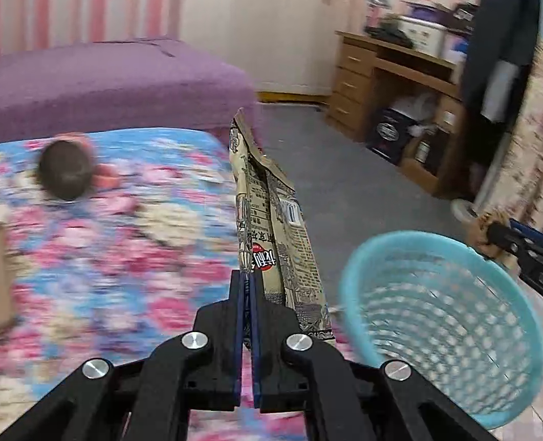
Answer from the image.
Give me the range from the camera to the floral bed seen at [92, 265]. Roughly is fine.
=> Looking through the camera, the floral bed seen at [92, 265] is about 247 millimeters away.
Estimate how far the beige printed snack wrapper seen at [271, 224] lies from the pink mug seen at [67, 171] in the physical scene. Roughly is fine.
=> From the pink mug seen at [67, 171] to the beige printed snack wrapper seen at [271, 224] it is 277 millimeters.
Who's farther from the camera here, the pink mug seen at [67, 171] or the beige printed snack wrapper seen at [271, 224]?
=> Checking the pink mug seen at [67, 171] against the beige printed snack wrapper seen at [271, 224], the farther from the camera turns out to be the pink mug.
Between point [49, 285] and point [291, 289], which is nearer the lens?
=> Depth-wise, of point [291, 289] and point [49, 285], the nearer is point [291, 289].
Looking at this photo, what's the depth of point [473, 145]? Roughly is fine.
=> The range from the camera to point [473, 145] is 1501 millimeters.
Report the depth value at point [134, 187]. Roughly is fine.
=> The photo places point [134, 187] at a depth of 347 millimeters.
